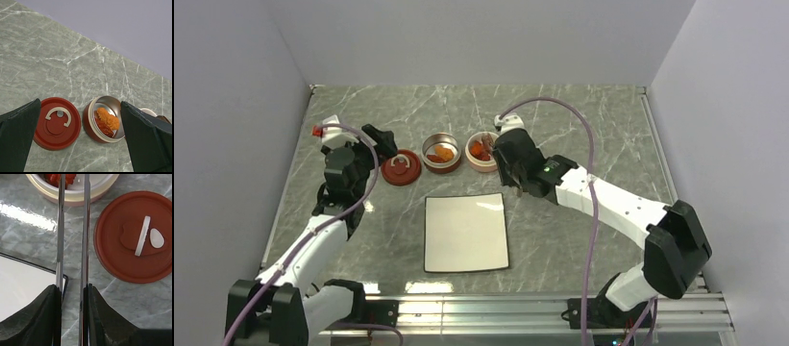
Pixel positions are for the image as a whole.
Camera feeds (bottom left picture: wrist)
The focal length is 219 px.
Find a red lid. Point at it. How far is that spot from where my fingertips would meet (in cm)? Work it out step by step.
Where the fingertips would meet: pixel (71, 290), depth ≈ 14.9 cm
Red lid: pixel (163, 236), depth ≈ 26.6 cm
Ahead = object depth − fingertip depth = 26.6 − 14.9 = 11.7 cm
Right of the fingertips ≈ 10.9 cm
Down from the fingertips ≈ -5.0 cm
Straight-line distance = √(ahead² + right² + down²) = √(11.7² + 10.9² + (-5.0)²) = 16.8 cm
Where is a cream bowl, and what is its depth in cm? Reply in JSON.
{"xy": [111, 176], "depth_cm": 22.4}
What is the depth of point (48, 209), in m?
0.281
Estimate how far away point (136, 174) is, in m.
0.281
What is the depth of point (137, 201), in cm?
26.6
